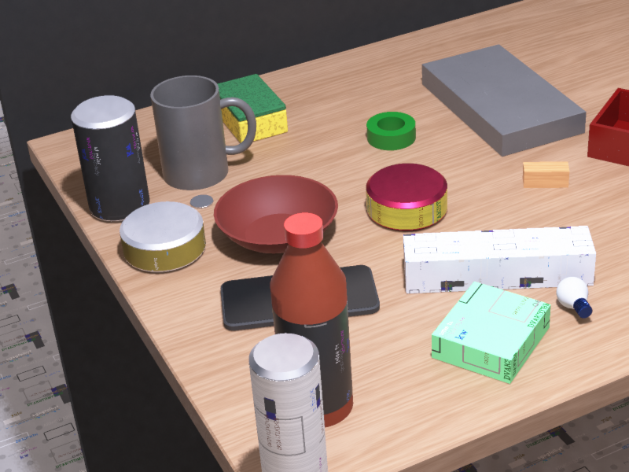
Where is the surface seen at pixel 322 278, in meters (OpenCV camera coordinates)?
(0.007, 0.033, 0.983)

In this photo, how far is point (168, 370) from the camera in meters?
1.144

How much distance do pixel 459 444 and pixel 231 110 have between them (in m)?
0.566

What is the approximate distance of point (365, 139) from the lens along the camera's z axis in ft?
4.745

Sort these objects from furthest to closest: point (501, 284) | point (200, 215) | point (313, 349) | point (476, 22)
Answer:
point (476, 22)
point (200, 215)
point (501, 284)
point (313, 349)

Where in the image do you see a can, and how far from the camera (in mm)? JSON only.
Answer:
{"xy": [406, 197], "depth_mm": 1278}

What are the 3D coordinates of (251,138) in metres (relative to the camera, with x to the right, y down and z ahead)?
(-0.070, -0.109, 1.385)

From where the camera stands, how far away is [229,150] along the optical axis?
139.3cm

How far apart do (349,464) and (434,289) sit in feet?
0.786

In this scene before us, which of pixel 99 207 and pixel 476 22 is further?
pixel 476 22

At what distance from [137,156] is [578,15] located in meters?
0.690

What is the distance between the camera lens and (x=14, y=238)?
2.573m

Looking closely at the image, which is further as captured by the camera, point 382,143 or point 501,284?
point 382,143

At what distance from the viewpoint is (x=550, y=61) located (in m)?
1.576

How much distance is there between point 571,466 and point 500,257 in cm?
87.9

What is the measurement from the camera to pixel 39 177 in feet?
5.162

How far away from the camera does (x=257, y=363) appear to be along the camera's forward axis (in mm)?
927

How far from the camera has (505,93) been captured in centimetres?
145.6
